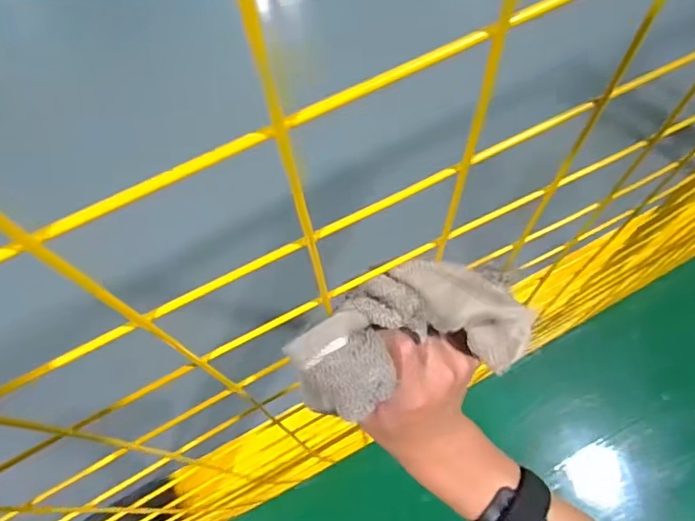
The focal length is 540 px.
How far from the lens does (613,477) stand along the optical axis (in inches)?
53.24

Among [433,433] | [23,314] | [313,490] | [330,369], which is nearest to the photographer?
[330,369]

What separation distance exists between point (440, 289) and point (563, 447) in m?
1.305

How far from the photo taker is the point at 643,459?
1.320 metres

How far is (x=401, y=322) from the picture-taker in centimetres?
30.8

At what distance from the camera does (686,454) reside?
4.204 feet

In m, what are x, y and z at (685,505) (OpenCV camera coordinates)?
(0.796, 0.576, 1.281)

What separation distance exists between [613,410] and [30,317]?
1321 millimetres

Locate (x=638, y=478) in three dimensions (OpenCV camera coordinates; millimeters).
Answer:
(711, 532, 1328)

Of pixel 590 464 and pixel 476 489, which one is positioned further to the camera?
pixel 590 464

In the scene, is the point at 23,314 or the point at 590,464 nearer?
the point at 23,314

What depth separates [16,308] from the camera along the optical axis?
41.8 centimetres

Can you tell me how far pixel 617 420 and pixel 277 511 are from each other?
850 millimetres

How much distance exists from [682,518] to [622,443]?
0.647 feet

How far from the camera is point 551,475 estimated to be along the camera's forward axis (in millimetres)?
1412

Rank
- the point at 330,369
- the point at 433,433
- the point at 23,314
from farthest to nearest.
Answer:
1. the point at 23,314
2. the point at 433,433
3. the point at 330,369

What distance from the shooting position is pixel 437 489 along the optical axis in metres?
0.370

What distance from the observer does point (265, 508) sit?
1261 millimetres

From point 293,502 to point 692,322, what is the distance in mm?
1080

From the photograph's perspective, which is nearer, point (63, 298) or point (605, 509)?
point (63, 298)

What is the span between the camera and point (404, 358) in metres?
0.301

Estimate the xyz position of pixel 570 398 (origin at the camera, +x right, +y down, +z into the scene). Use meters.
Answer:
(0.570, 0.351, 1.392)

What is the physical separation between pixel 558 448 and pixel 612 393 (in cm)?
20.2
